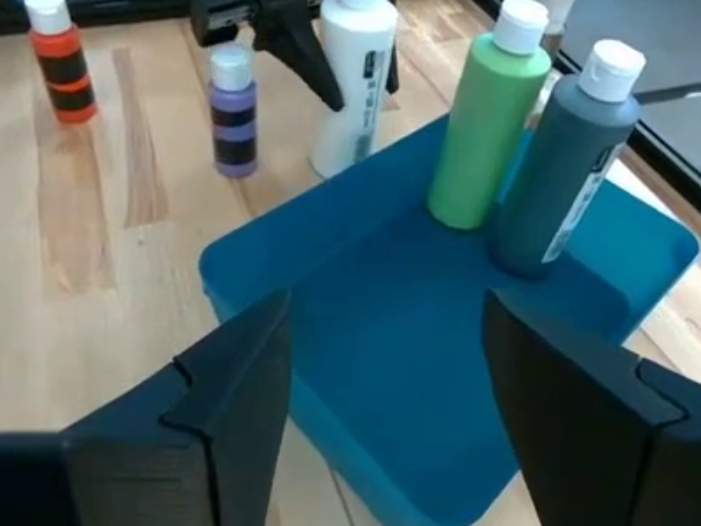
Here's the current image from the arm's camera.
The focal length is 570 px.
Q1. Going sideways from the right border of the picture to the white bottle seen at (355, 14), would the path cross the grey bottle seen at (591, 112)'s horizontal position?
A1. yes

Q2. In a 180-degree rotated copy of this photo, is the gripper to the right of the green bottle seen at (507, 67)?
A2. yes

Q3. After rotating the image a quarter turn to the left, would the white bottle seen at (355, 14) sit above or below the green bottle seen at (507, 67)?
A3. below

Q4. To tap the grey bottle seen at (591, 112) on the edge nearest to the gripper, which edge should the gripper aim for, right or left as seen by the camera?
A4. left

